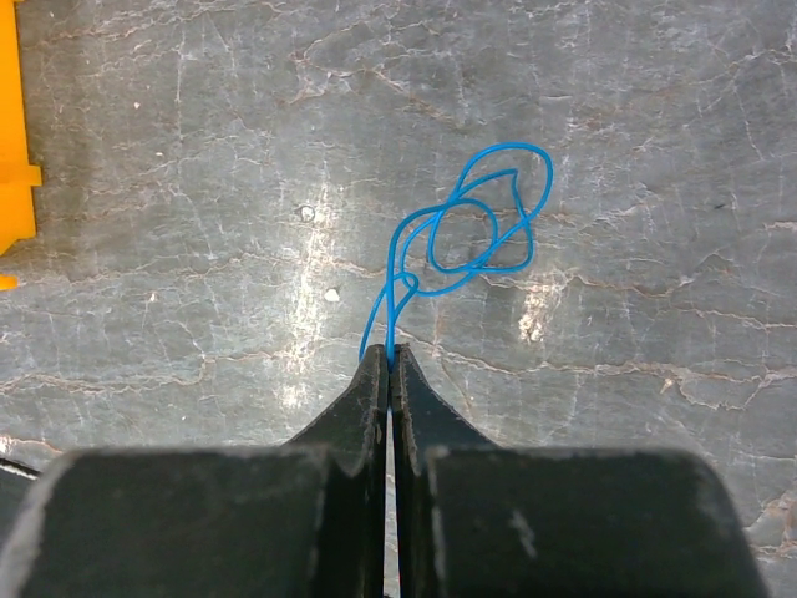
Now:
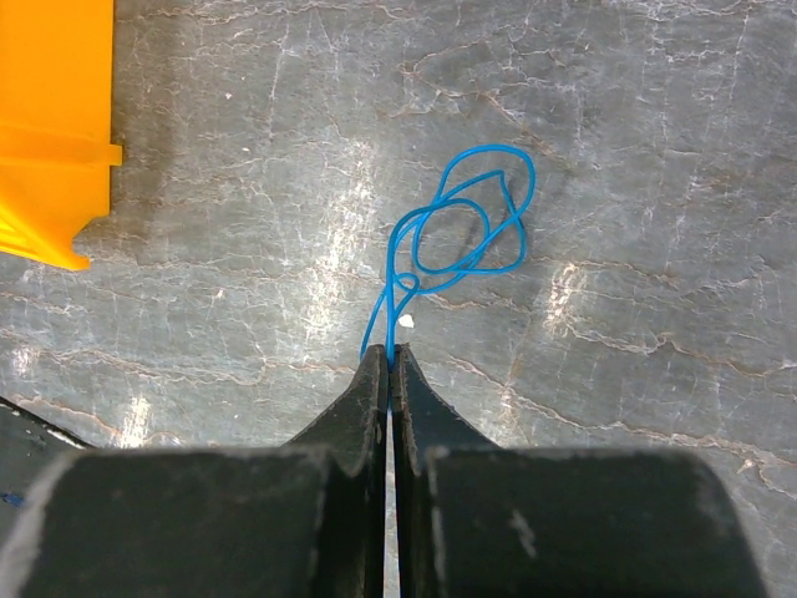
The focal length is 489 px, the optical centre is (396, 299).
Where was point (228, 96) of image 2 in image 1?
[136, 106]
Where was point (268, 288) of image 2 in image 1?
[197, 284]
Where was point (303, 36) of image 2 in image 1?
[199, 40]
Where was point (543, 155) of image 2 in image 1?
[432, 118]
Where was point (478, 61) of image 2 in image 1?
[361, 41]
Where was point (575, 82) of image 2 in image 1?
[451, 48]
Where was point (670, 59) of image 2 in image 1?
[530, 15]
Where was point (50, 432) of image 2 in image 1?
[1, 467]
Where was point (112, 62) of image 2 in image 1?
[22, 88]
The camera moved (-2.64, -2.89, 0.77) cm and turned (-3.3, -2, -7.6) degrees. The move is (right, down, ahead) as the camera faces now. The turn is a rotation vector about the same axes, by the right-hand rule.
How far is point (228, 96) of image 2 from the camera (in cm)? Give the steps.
In image 1: (136, 106)
Lens distortion: small
Corrected for the turn = (136, 106) rotated by (3.3, 2, 7.6) degrees = (181, 44)
Disparity in y = 44 − 96 = -52 px
Pixels from centre = 44 − 299 = -255 px
Depth = (focal length × move down − pixels from centre × move ahead) / disparity = (489 × (-2.89) − (-255) × 0.77) / (-52) = (-1413.21 − (-196.35)) / (-52) = -1216.86 / (-52) = 23.4 cm
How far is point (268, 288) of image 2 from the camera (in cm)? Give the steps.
In image 1: (197, 284)
Lens distortion: small
Corrected for the turn = (197, 284) rotated by (3.3, 2, 7.6) degrees = (221, 231)
Disparity in y = 231 − 288 = -57 px
Pixels from centre = 231 − 299 = -68 px
Depth = (focal length × move down − pixels from centre × move ahead) / disparity = (489 × (-2.89) − (-68) × 0.77) / (-57) = (-1413.21 − (-52.36)) / (-57) = -1360.85 / (-57) = 23.9 cm
